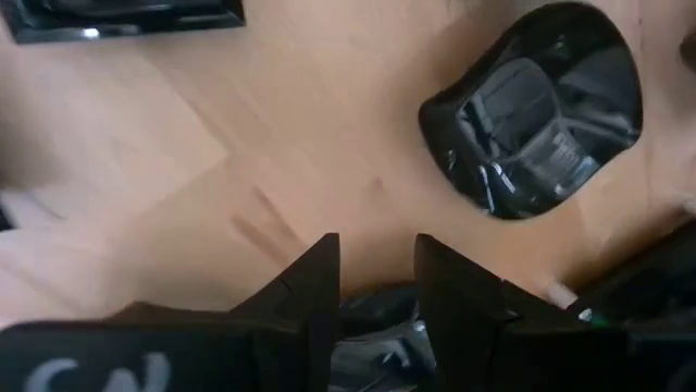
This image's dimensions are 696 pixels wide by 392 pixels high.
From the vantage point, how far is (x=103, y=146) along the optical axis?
0.422 feet

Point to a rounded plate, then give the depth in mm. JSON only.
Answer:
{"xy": [533, 109], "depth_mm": 133}

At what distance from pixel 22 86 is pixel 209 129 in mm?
58

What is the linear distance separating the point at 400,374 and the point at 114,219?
0.156 m

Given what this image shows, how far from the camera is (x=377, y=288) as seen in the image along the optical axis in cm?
19.0

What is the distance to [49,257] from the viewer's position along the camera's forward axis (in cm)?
14.1

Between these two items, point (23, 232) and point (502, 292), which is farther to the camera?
point (23, 232)

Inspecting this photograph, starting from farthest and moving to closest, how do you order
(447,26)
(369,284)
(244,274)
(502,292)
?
(369,284)
(244,274)
(447,26)
(502,292)

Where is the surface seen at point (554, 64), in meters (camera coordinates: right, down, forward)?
(0.076, -0.048, 0.129)

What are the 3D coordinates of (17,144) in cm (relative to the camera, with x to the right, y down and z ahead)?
(-11.5, -1.8, 12.1)

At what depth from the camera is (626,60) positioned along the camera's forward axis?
134 millimetres

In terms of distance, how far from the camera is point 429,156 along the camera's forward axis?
0.166 m

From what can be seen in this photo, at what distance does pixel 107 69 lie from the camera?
0.118 meters

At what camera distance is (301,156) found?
150mm

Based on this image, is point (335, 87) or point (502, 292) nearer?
point (502, 292)

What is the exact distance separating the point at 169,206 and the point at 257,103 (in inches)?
2.21

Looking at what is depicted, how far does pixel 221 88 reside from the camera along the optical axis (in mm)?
130

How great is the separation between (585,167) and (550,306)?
108 millimetres
